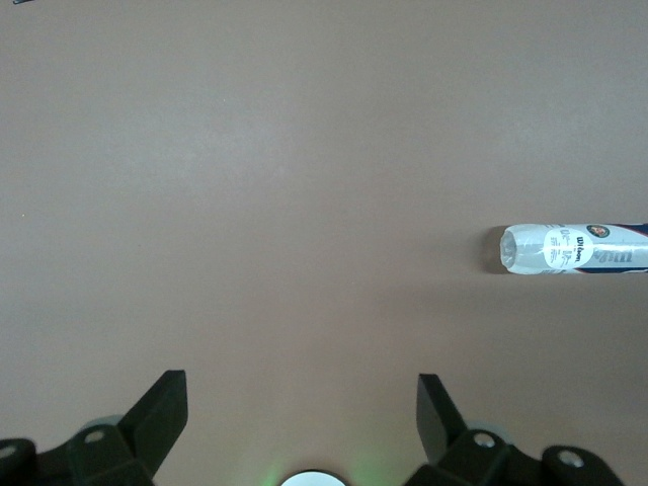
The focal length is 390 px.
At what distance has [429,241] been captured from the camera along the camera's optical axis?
24.61 inches

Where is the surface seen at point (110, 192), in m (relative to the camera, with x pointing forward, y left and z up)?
(0.631, 0.350, 0.088)

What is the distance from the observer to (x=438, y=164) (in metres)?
0.607

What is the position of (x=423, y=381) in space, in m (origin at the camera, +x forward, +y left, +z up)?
(0.139, -0.034, -0.048)

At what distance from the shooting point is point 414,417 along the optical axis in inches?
26.44

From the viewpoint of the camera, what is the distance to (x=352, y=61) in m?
0.588

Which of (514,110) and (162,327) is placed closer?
(514,110)

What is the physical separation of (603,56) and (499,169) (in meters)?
0.217

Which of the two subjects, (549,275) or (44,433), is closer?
(549,275)

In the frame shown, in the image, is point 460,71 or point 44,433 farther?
point 44,433

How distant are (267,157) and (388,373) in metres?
0.406

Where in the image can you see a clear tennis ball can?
(572,249)

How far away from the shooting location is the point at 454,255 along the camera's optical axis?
62.7 centimetres

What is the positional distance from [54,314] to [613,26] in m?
0.991

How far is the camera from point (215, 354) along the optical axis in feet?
2.189

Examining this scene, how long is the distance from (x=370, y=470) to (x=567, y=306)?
0.438 metres

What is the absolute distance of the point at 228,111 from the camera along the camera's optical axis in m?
0.606

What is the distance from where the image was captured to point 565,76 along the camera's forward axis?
0.581m
